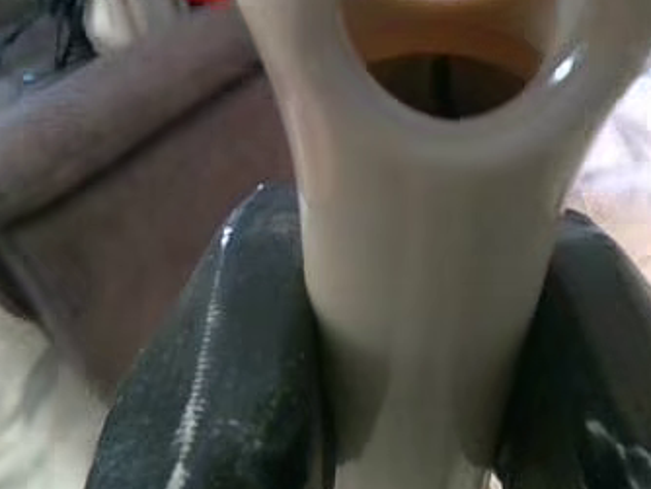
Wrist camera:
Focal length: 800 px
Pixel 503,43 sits 6.8 cm from the camera.
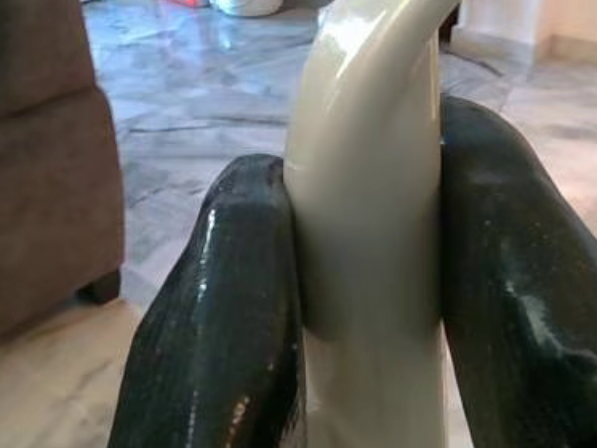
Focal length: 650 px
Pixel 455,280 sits 7.5 cm from the camera.
